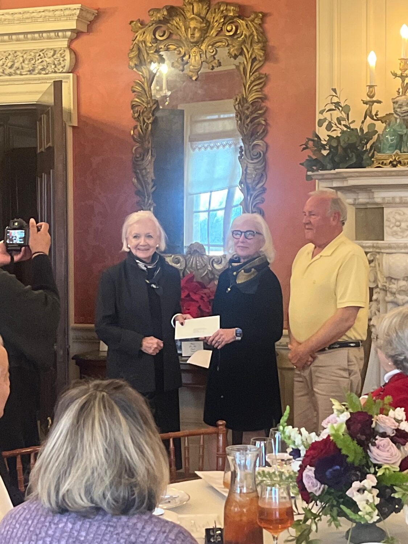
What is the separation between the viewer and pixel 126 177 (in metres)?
4.95

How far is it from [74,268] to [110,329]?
1.59m

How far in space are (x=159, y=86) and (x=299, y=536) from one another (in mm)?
3727

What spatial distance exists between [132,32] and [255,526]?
394 centimetres

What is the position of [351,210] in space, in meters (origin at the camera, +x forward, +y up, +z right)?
(4.29, 0.35, 0.84)

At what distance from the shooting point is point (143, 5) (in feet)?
15.9

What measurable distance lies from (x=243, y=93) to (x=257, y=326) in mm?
1672

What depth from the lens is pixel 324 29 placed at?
440cm

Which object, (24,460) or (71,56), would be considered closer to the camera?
(24,460)

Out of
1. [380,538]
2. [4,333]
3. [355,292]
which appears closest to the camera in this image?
[380,538]

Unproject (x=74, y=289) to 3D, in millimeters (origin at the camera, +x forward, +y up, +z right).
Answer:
(5078, -122, -877)

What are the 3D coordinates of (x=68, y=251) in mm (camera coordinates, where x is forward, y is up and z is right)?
(5023, 135, -912)

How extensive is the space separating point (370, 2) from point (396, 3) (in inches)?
5.7

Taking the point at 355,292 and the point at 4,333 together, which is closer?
the point at 4,333

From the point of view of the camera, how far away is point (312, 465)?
4.96 feet

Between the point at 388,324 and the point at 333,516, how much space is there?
97cm

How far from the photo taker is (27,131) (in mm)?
5383

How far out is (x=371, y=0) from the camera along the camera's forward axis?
4.30 m

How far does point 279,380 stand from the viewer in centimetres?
425

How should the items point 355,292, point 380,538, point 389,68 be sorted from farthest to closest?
point 389,68, point 355,292, point 380,538

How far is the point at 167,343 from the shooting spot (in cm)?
362

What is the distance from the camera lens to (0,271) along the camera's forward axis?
2844 millimetres
